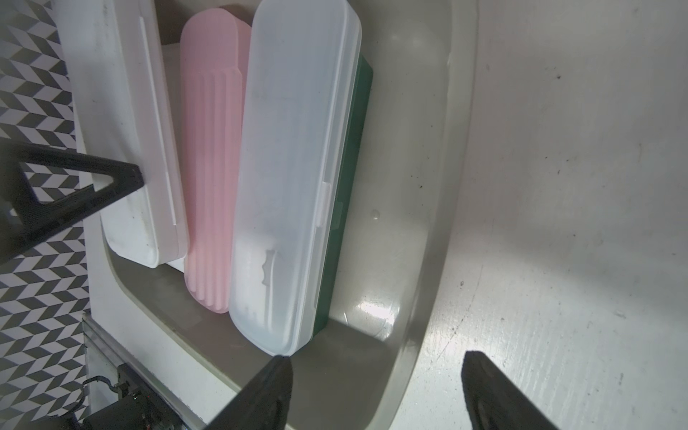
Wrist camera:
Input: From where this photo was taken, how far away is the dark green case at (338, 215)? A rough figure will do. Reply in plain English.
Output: From the viewpoint of this photo, the dark green case at (338, 215) is 0.16 metres away.
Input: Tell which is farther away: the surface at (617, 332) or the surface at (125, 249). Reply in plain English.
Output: In terms of distance to the camera, between the surface at (617, 332) and the surface at (125, 249) the larger belongs to the surface at (125, 249).
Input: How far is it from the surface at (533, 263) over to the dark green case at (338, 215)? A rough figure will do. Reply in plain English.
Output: The Euclidean distance from the surface at (533, 263) to the dark green case at (338, 215) measures 0.12 metres.
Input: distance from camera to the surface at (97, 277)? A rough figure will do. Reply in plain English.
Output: The depth at the surface at (97, 277) is 0.44 metres.
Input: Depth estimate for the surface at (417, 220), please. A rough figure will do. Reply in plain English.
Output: The range from the camera to the surface at (417, 220) is 0.16 metres.
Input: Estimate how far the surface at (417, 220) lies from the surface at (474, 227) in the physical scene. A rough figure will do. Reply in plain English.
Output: In the real scene, the surface at (474, 227) and the surface at (417, 220) are separated by 0.03 metres, point to point.
